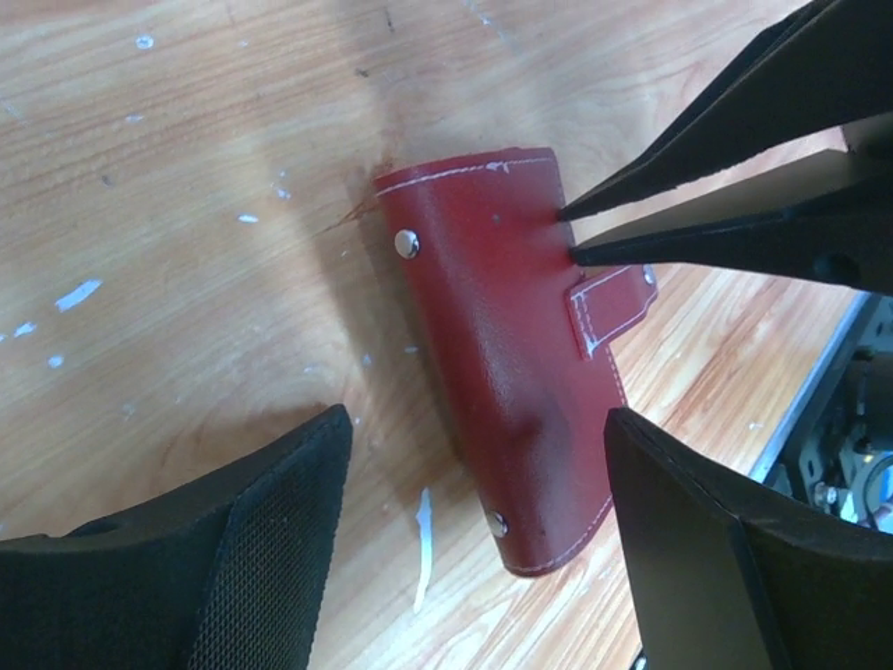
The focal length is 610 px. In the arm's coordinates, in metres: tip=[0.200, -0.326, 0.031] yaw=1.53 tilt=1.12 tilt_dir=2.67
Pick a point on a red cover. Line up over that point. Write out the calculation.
Red cover: at (525, 321)
Where the gripper would land: (473, 416)
Gap right in the picture ≈ 0.015 m
Gap up in the picture ≈ 0.025 m
Picture right, in the arm's axes = (cos(yaw), sin(yaw)) = (cos(1.53), sin(1.53)) = (0.041, 0.999)
Picture up, in the arm's axes = (-sin(yaw), cos(yaw)) = (-0.999, 0.041)
Move = gap right × picture right + gap up × picture up = 0.015 × (0.041, 0.999) + 0.025 × (-0.999, 0.041) = (-0.024, 0.016) m
Target = tip + move = (0.200, -0.326) + (-0.024, 0.016) = (0.176, -0.310) m
Length of the move = √((-0.024)² + 0.016²) = 0.029 m
Lined up before moving (within 0.02 m)? 0.029 ≥ 0.02, so no
